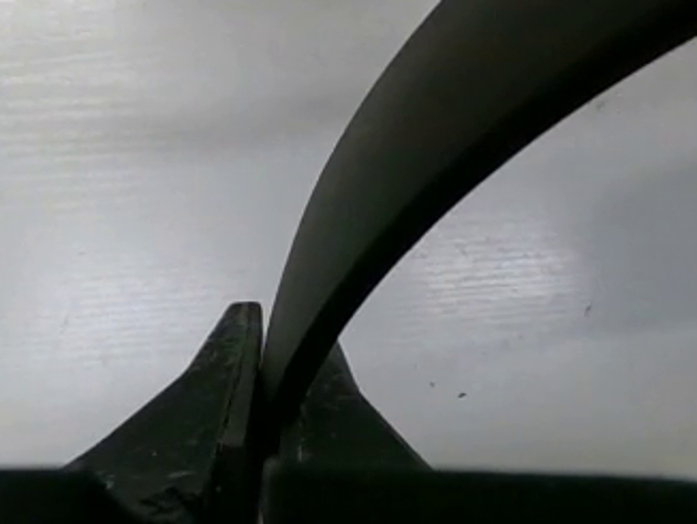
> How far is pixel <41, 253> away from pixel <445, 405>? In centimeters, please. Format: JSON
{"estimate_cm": 16.4}
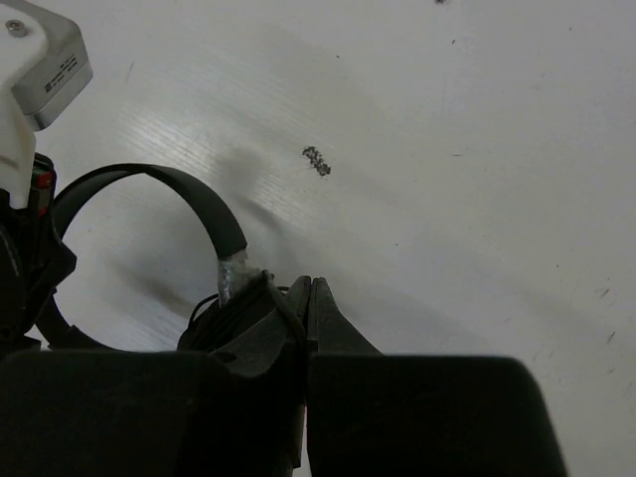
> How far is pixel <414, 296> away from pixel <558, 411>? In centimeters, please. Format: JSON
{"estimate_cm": 15.6}
